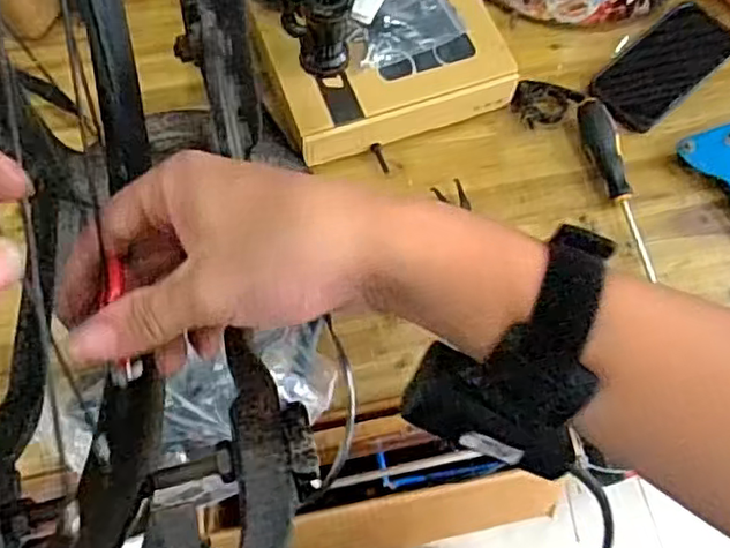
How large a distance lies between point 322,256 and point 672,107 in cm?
62.8

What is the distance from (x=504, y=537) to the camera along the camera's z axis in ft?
4.205

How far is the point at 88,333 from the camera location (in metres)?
0.279

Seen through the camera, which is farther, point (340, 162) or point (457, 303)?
point (340, 162)

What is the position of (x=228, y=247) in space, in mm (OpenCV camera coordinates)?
(-49, -10, 266)

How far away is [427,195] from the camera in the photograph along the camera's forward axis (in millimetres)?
707

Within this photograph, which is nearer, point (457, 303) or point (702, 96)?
point (457, 303)

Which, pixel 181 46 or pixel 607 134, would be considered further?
pixel 607 134

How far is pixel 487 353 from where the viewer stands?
27.1 cm

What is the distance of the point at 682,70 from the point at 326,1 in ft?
1.282

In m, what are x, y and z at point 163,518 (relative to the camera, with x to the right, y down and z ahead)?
(-0.070, 0.084, 0.269)

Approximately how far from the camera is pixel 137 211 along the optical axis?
0.294 m

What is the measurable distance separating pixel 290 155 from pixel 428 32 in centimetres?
18.1

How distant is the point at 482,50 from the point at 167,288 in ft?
1.670

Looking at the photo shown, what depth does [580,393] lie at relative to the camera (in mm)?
260

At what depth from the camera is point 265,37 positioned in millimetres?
693

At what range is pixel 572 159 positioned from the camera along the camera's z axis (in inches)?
28.48

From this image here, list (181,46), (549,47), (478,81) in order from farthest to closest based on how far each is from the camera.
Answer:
(549,47) → (478,81) → (181,46)

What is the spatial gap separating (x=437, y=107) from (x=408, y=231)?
465mm

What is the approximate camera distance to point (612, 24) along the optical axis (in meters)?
0.772

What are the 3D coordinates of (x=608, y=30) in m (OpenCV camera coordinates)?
(0.267, -0.267, 0.782)

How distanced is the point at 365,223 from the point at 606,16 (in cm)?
62.4

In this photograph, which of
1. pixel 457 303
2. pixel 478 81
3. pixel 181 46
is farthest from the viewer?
pixel 478 81
